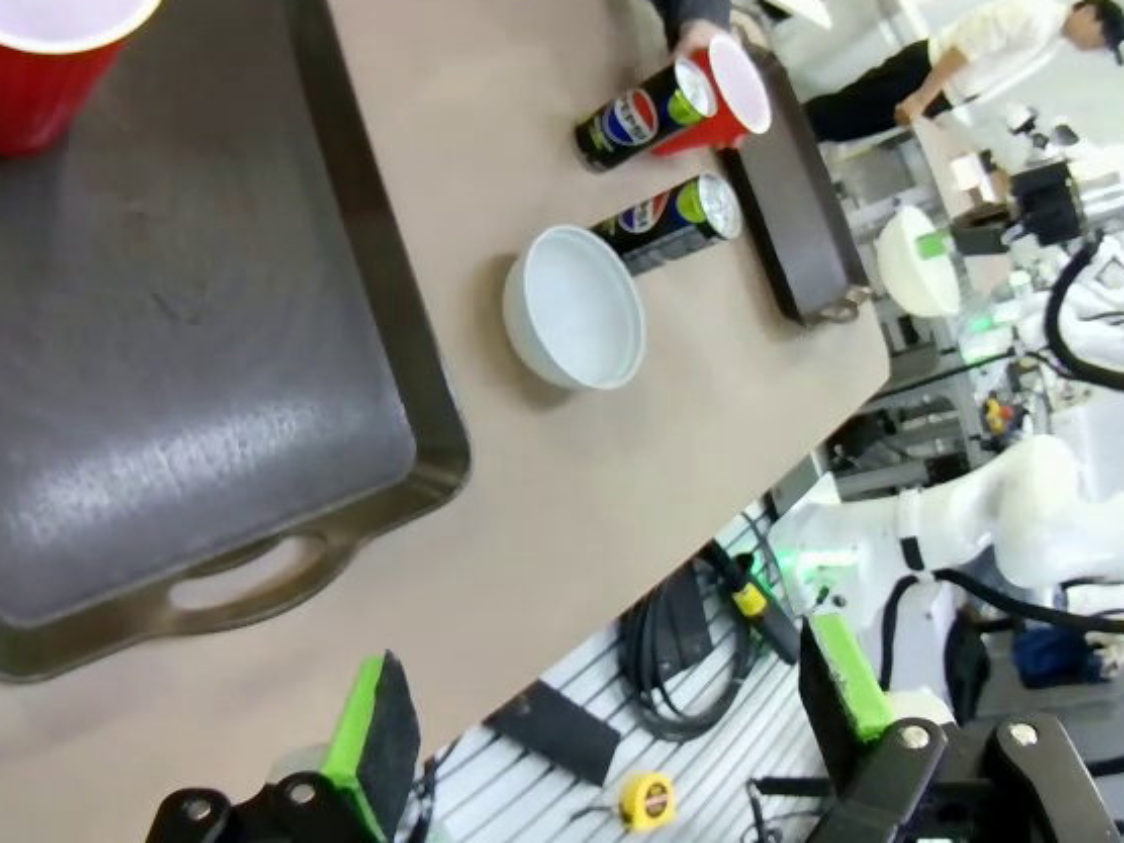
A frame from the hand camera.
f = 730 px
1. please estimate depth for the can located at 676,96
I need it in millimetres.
534 millimetres.
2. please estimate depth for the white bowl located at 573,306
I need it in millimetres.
530 millimetres.
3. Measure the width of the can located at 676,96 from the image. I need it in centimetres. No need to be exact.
5 centimetres.
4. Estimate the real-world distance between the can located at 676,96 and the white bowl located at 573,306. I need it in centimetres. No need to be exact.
18 centimetres.
